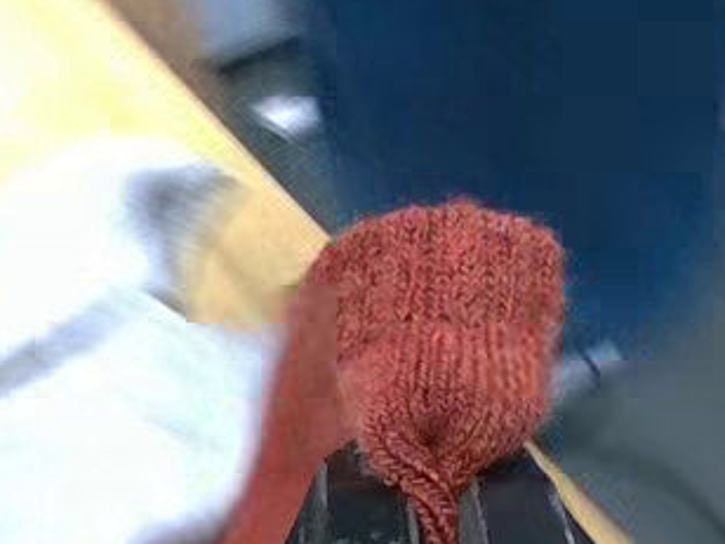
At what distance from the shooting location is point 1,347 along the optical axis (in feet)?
0.85

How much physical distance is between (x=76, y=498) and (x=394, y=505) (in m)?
0.16

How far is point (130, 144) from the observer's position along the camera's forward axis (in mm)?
322

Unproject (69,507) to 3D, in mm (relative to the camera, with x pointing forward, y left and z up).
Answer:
(218, 71, -57)

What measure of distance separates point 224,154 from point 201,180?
2.5 cm

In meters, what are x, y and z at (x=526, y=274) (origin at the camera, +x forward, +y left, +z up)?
(0.097, -0.017, 0.000)

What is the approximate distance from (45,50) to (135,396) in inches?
8.67

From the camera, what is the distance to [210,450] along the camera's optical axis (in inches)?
8.61

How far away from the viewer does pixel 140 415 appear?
0.23m

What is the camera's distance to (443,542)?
77 millimetres

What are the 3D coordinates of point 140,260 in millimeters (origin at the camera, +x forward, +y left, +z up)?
(273, 66, 3)

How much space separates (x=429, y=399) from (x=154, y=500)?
14.6cm

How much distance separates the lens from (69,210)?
300 mm

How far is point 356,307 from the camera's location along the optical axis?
94 mm

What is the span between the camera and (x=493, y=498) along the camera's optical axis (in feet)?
0.26

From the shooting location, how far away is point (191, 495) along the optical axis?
0.21 meters
